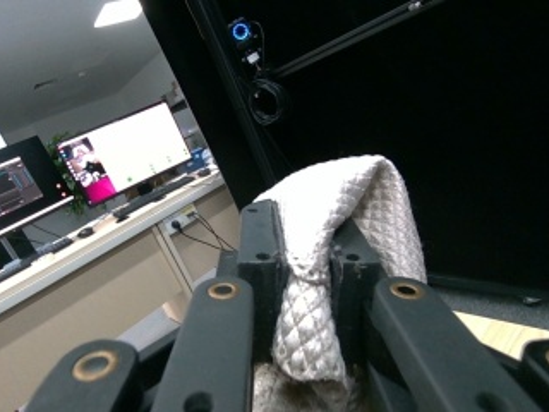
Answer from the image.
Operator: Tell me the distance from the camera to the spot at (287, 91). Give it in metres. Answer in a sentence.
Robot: The camera sees the spot at (287, 91) at a depth of 1.41 m.
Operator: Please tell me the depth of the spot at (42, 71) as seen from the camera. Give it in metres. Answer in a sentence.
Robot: The camera is separated from the spot at (42, 71) by 4.61 m.
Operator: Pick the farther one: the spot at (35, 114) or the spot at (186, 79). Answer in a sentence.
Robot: Checking the spot at (35, 114) against the spot at (186, 79), the farther from the camera turns out to be the spot at (35, 114).
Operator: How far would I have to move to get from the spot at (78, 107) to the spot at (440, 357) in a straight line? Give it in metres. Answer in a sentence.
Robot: A straight line from the spot at (78, 107) to the spot at (440, 357) would be 6.42 m long.
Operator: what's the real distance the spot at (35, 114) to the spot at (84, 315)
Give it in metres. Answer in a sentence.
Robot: Taking depth into account, the spot at (35, 114) and the spot at (84, 315) are 4.96 m apart.
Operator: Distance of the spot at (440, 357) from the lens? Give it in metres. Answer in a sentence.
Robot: The distance between the lens and the spot at (440, 357) is 0.06 m.
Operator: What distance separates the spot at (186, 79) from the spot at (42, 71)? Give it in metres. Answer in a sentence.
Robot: As the crow flies, the spot at (186, 79) to the spot at (42, 71) is 4.28 m.
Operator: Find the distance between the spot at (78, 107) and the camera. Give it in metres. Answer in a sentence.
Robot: The distance from the camera to the spot at (78, 107) comes out to 5.52 m.
